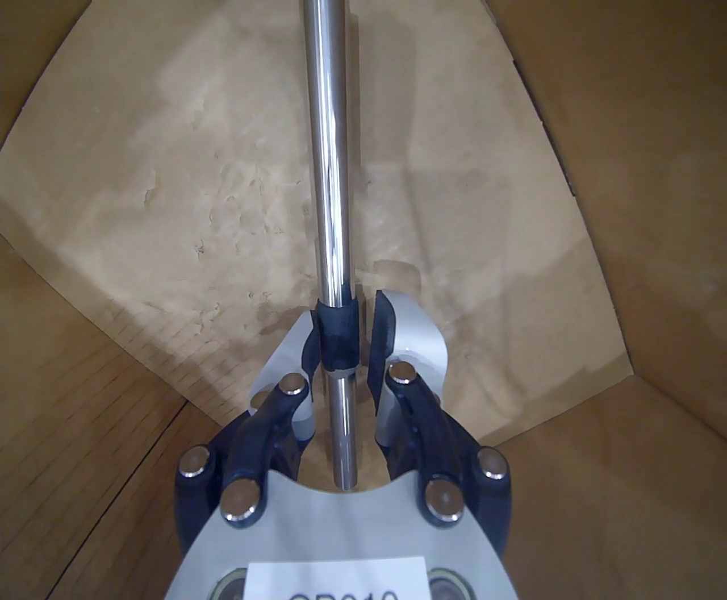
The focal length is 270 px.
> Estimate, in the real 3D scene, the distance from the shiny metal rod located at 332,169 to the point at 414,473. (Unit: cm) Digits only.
9.3
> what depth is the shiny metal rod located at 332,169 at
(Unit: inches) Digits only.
3.7
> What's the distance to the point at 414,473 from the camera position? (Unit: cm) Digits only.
6.4
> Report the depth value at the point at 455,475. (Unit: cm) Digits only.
6.2
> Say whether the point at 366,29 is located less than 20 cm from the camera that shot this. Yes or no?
yes
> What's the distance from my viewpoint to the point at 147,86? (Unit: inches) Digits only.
3.8
